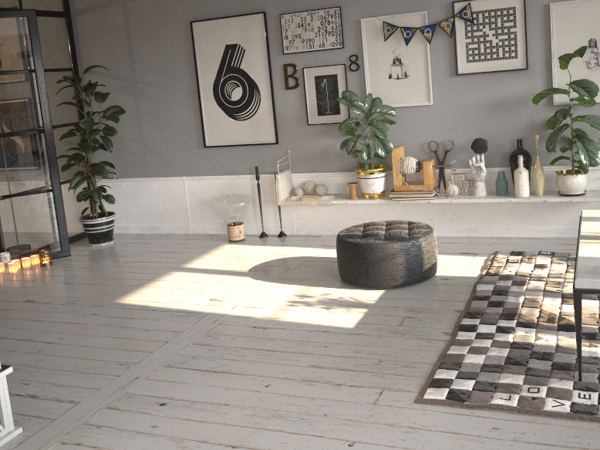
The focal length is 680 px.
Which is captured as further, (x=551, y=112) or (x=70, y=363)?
(x=551, y=112)

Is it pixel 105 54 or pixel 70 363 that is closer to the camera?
pixel 70 363

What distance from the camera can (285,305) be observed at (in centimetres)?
464

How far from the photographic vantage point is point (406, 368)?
139 inches

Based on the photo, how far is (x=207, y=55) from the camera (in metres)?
6.53

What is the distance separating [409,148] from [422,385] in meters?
3.04

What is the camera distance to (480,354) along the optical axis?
11.6ft

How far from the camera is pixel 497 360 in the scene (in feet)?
11.3

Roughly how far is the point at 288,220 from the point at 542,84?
2.64 meters

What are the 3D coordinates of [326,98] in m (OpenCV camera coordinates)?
(0.24, -1.15, 6.15)

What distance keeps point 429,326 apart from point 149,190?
160 inches

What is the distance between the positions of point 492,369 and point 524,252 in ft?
6.87

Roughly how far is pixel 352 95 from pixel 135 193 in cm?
283

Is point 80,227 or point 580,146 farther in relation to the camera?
point 80,227

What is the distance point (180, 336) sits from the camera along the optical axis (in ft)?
13.9

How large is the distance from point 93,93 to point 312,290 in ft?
10.9

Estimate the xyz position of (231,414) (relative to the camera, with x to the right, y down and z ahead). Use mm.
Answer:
(-315, 871, 3237)

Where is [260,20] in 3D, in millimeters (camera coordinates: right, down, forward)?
(-370, -1898, 6227)

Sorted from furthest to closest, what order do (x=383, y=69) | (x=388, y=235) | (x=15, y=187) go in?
(x=15, y=187) → (x=383, y=69) → (x=388, y=235)

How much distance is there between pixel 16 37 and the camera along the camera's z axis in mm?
6063

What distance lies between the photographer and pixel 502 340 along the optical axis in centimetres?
368

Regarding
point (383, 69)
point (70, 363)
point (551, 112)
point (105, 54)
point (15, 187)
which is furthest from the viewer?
point (105, 54)

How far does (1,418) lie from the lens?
3197 millimetres
